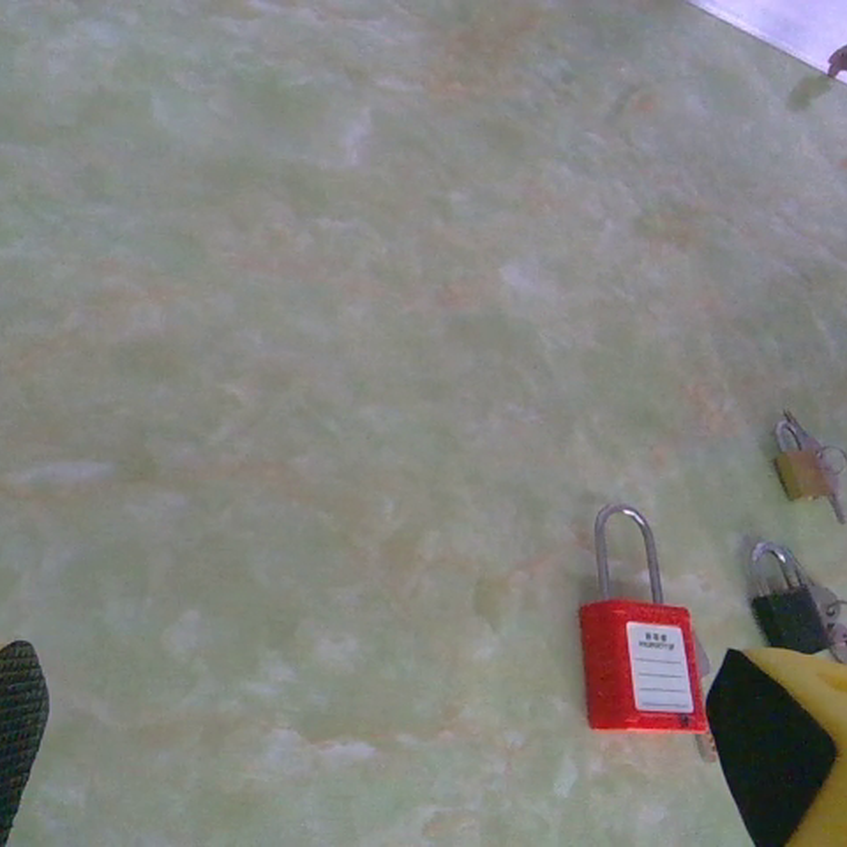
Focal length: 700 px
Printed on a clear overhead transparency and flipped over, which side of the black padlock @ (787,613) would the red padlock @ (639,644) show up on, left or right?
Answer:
right
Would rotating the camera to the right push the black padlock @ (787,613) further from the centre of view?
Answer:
no
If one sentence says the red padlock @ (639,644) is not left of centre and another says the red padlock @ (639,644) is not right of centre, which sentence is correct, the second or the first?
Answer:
the first
